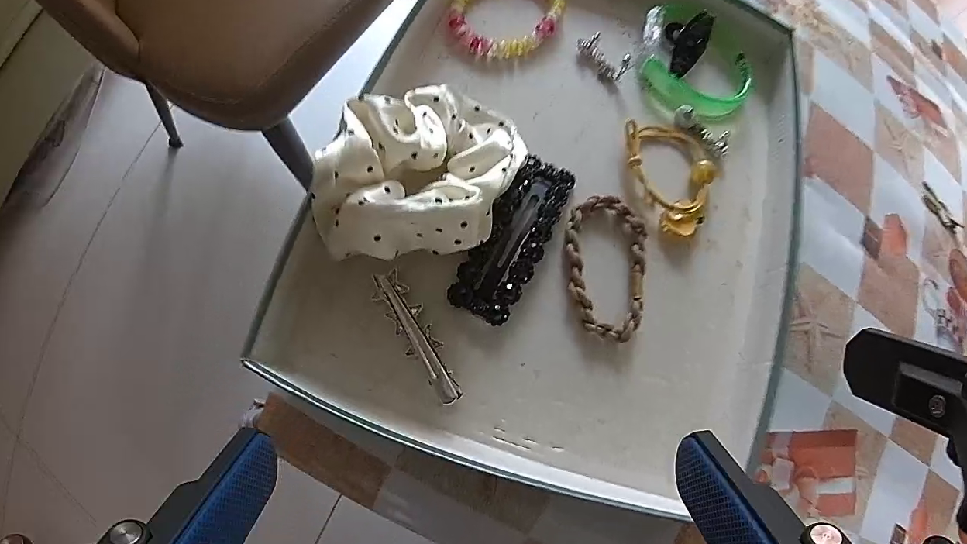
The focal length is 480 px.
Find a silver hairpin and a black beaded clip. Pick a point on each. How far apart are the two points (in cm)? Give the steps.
Silver hairpin: pixel (392, 291), depth ~ 19.8 cm
Black beaded clip: pixel (491, 277), depth ~ 19.9 cm
Offset across the image ~ 4.2 cm
Depth offset = 19.9 - 19.8 = 0.1 cm
Straight-line distance = sqrt(offset across the image**2 + depth offset**2) = sqrt(4.2**2 + 0.1**2) = 4.2 cm
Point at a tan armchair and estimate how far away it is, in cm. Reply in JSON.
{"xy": [228, 22], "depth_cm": 38.1}
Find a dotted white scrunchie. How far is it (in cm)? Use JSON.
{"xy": [380, 204], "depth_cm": 16.1}
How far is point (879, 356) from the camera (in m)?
0.088
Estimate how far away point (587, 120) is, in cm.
22.6
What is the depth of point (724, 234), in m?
0.219
